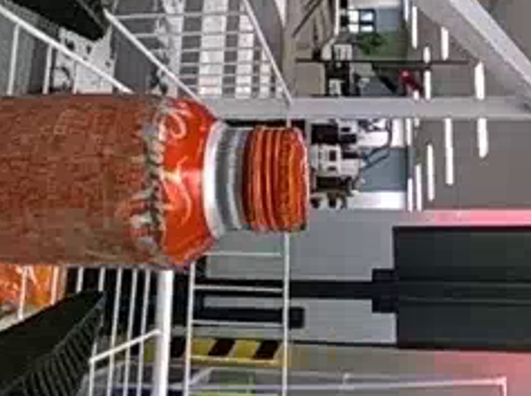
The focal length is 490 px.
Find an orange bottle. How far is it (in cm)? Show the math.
Position in the image: (61, 184)
Opposite edges: (106, 263), (111, 98)
Apparent size = √((111 − 106)² + (263 − 98)²) = 165 px
Actual size ≈ 5.5 cm
Depth = focal length × actual size / apparent size = 490 × 5.5 / 165 = 16.3 cm
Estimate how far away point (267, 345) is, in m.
1.932
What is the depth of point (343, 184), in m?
8.214
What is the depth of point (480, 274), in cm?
127.2
